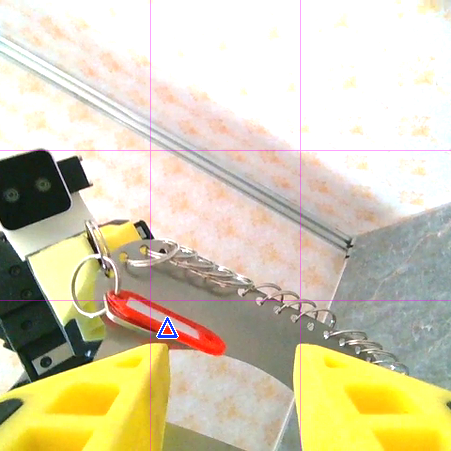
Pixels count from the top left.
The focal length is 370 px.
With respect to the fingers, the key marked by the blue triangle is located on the left.
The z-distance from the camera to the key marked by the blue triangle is 14.4 cm.
